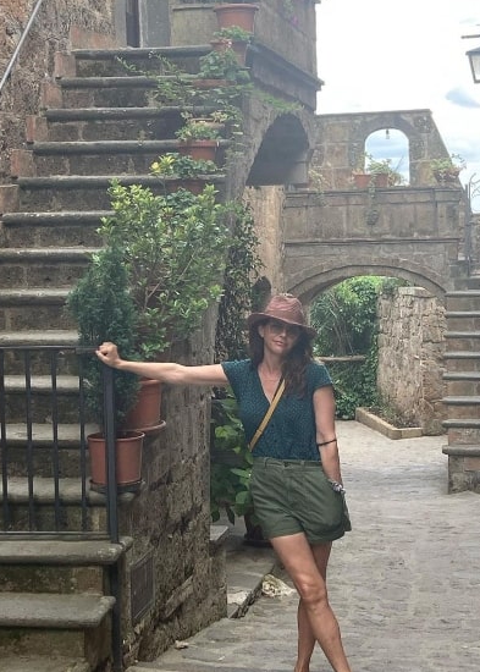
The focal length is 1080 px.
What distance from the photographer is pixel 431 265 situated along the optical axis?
721 inches

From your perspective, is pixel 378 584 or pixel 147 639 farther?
pixel 378 584

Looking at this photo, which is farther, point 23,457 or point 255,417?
point 23,457

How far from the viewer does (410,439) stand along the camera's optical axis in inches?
716

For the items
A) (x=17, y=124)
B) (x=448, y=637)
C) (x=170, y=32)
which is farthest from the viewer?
(x=170, y=32)

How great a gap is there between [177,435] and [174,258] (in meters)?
0.94

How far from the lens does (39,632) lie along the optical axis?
162 inches

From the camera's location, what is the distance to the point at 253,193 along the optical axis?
14.6 meters

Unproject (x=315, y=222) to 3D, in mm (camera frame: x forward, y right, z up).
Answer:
(18794, 1318, 1967)

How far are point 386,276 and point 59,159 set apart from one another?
1377 centimetres

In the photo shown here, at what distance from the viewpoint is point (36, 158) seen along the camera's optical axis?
7256 millimetres

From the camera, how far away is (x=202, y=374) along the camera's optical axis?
4286mm

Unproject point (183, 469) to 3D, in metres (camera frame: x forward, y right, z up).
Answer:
(5.81, -0.30, -0.72)

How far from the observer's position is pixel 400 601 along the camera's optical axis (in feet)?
23.1

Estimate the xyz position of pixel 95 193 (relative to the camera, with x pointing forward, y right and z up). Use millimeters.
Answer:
(6937, -929, 917)

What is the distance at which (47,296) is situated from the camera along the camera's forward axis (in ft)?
19.9

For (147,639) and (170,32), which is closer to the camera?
(147,639)

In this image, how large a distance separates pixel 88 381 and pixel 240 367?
781 millimetres

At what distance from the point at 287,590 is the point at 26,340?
2.92 meters

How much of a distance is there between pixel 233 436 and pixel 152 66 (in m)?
2.80

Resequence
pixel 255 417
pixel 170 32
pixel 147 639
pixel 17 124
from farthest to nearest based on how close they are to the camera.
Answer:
pixel 170 32, pixel 17 124, pixel 147 639, pixel 255 417

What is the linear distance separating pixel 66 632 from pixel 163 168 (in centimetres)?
332

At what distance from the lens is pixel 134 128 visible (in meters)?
7.43
